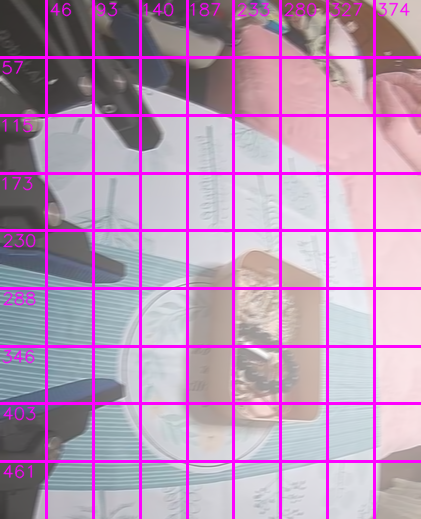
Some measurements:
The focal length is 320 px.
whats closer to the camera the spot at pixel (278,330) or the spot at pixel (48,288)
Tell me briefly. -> The spot at pixel (48,288), I think.
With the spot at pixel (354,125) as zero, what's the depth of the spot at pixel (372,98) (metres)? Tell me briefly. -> Around 0.46 meters, I think.
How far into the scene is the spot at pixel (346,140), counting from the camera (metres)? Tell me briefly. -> Roughly 1.28 meters.
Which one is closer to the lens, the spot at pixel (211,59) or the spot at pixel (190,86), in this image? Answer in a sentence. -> It looks like the spot at pixel (211,59) is nearer.
